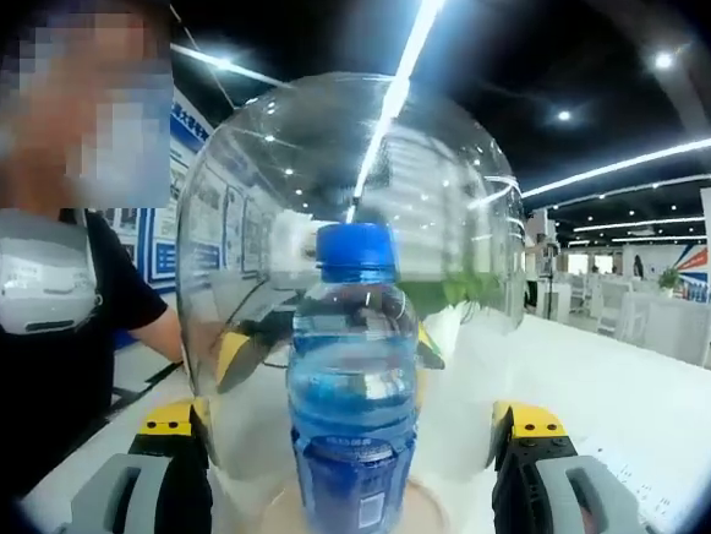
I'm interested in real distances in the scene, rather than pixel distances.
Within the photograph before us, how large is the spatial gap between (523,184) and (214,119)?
185.29 inches

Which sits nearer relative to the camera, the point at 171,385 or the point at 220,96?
the point at 171,385

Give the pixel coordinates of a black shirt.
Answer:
(61, 345)

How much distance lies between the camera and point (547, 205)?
13.014 feet

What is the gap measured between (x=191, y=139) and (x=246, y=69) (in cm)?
91.8

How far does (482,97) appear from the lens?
84.14 inches

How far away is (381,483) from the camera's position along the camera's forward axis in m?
0.095

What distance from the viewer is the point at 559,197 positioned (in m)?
3.583

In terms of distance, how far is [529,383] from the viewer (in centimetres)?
36.7

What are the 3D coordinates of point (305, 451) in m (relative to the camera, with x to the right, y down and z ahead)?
(-0.024, 0.089, 0.101)

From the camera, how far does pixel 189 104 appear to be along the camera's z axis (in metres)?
1.811

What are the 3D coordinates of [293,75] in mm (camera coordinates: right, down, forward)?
(-645, -2037, 2128)

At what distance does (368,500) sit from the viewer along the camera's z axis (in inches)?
3.68

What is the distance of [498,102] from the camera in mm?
2122

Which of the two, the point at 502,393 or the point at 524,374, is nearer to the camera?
the point at 502,393

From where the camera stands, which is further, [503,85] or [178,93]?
[503,85]

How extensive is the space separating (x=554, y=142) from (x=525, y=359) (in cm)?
344.0

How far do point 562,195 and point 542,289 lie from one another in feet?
6.123
